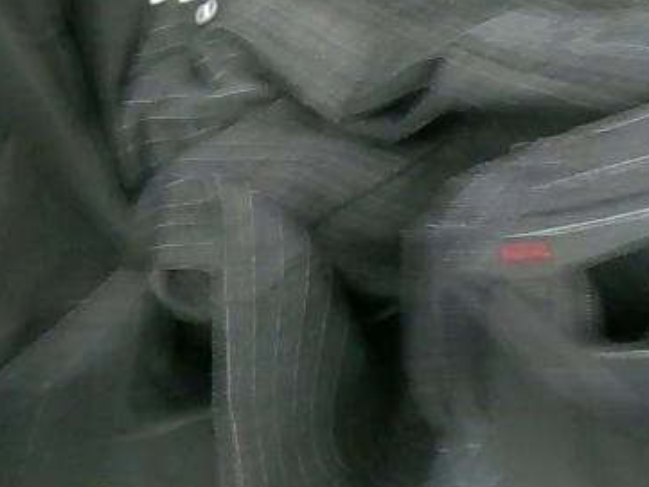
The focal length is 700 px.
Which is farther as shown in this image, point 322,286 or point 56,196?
point 322,286

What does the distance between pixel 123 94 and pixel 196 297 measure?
0.121 metres

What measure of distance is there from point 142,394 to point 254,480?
0.204ft

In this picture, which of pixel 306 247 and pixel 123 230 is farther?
pixel 306 247

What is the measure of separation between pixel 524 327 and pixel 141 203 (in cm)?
23.9

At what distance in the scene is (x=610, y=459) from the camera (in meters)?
0.085

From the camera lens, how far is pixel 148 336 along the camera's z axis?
0.314 m

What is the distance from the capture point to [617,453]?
0.084 metres

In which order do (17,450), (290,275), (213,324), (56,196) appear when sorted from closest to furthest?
1. (17,450)
2. (56,196)
3. (290,275)
4. (213,324)

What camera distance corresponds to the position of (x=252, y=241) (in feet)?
0.948

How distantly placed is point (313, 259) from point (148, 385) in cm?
9.2

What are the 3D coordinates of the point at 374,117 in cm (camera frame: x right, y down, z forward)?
(2.5, -6.2, 34.3)

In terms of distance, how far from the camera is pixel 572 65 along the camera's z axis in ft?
0.950

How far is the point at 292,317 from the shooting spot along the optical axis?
0.968 ft

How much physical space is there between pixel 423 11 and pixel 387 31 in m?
0.021

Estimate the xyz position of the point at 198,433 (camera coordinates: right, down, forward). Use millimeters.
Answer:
(-66, 99, 370)

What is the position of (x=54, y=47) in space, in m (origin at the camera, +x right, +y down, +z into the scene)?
(-0.114, -0.083, 0.289)

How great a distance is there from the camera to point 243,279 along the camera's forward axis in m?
0.287

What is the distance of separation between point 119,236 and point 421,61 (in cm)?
16.2

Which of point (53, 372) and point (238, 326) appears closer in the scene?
point (53, 372)

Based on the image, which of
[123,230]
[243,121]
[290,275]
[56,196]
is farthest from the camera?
[243,121]

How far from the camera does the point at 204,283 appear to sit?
304mm

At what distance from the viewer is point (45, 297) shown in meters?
0.229
